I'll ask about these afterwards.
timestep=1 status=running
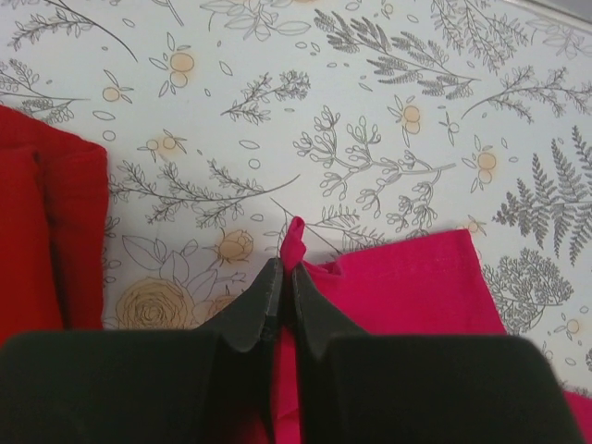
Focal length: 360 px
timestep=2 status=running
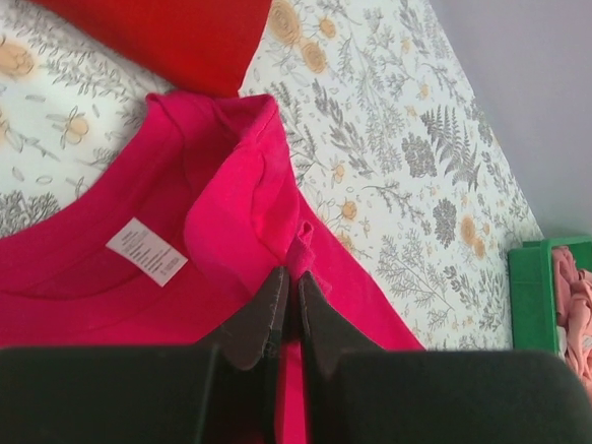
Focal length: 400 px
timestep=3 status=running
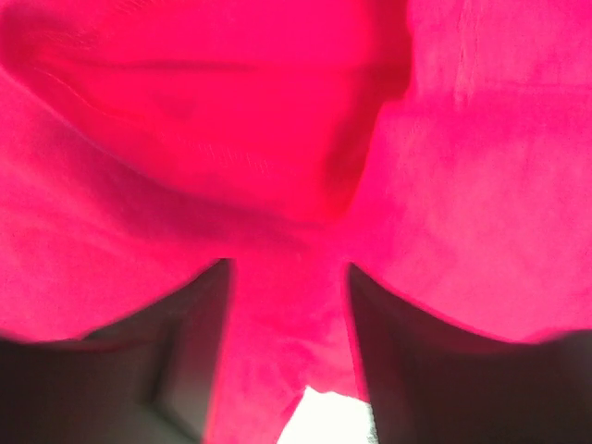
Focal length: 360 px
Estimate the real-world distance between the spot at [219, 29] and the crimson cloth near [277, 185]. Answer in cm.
~5.9 centimeters
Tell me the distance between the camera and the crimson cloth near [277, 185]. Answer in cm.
~14.6 centimeters
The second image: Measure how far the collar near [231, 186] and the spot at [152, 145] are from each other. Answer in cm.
~9.0 centimeters
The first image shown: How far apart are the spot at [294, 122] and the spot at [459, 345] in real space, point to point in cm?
~19.1 centimeters
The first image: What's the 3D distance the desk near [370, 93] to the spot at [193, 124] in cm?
~10.7 centimeters
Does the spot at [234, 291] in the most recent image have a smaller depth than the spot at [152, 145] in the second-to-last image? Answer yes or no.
yes
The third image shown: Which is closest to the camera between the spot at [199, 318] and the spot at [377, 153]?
the spot at [199, 318]
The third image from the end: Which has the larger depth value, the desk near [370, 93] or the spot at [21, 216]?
the desk near [370, 93]
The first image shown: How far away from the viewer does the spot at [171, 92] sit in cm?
~20.0 centimeters
